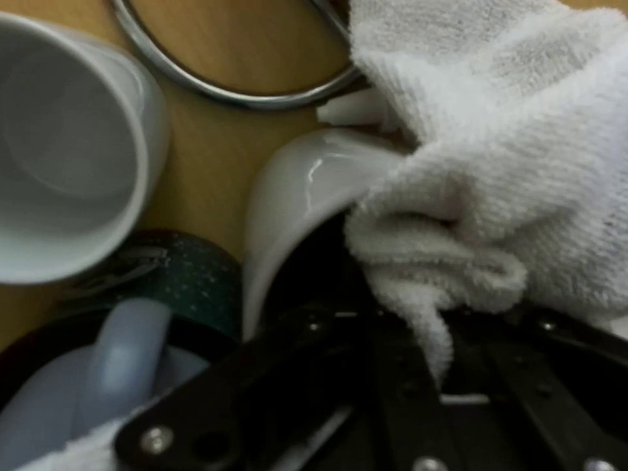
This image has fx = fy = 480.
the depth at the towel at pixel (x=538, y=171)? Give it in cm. Around 11.3 cm.
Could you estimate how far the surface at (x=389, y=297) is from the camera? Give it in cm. Approximately 13.0 cm.
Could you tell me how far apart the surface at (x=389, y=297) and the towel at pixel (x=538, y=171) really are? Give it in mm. Looks like 48 mm.
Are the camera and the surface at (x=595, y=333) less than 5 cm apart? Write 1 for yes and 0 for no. 0
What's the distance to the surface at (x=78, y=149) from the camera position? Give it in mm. Close to 207 mm.
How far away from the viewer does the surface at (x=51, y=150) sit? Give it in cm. The camera is 20.4 cm from the surface at (x=51, y=150).
